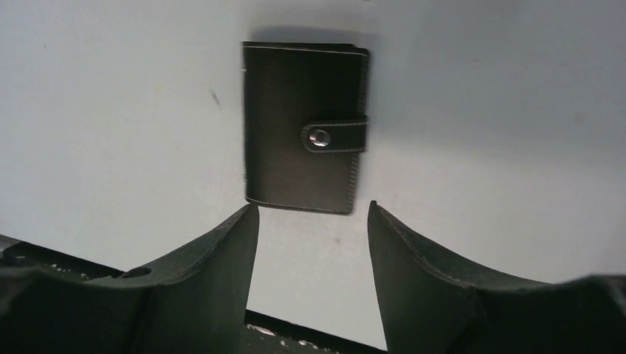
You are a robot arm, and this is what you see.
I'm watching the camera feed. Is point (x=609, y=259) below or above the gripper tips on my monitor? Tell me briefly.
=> Point (x=609, y=259) appears below the gripper tips in the camera image.
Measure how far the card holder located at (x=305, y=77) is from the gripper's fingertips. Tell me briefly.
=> Distance from the fingertips to the card holder: 8.5 cm.
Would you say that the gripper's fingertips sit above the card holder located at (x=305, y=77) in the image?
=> No.
